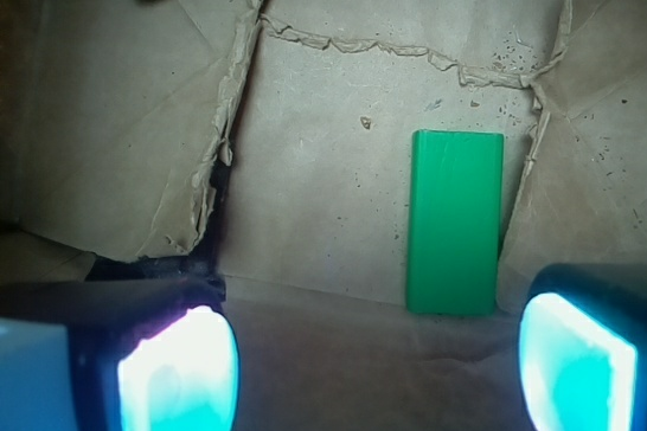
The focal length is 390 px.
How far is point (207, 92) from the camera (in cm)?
13.9
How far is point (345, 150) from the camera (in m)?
0.14
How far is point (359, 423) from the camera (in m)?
0.13
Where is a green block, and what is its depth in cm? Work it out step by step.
Location: (456, 169)
Endpoints: (450, 314), (459, 133)
Size in pixels = √((459 − 450)² + (314 − 133)²) = 181 px
Actual size ≈ 5.9 cm
Depth = focal length × actual size ÷ size in pixels = 390 × 5.9 ÷ 181 = 12.7 cm
